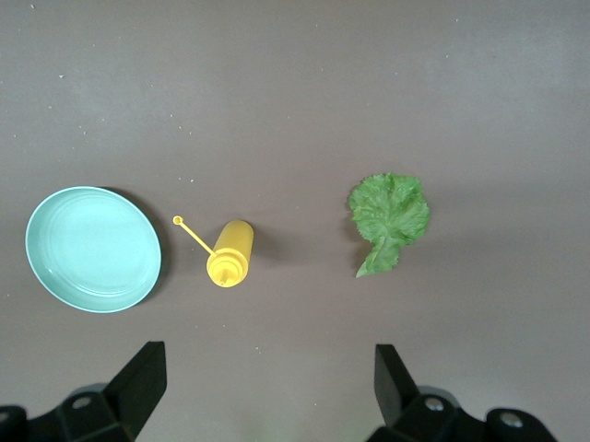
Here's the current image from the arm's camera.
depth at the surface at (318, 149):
20.3 inches
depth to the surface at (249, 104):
19.7 inches
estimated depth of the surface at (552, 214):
21.4 inches
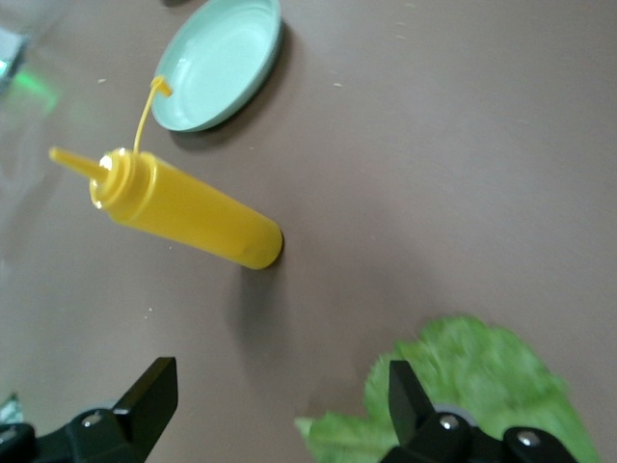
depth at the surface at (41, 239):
22.5 inches
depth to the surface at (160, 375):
5.3 inches
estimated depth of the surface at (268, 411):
11.2 inches
